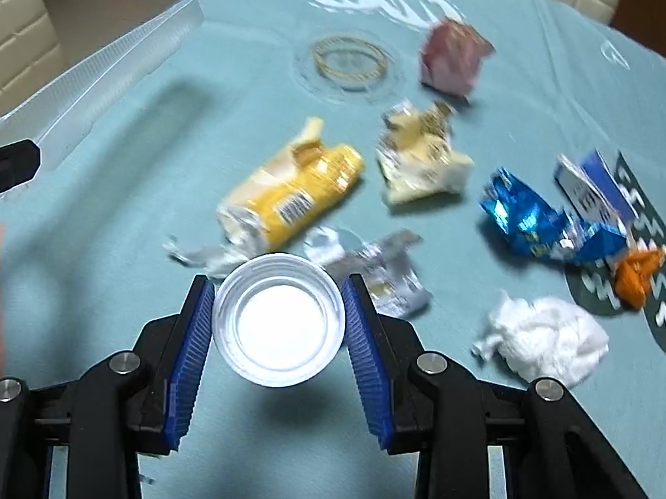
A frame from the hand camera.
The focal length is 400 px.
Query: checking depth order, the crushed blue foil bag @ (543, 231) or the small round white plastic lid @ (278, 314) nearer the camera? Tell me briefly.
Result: Going with the small round white plastic lid.
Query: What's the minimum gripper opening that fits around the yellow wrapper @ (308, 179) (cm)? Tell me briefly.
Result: 4.2 centimeters wide.
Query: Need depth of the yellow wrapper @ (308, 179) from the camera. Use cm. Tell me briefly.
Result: Depth: 21.7 centimeters.
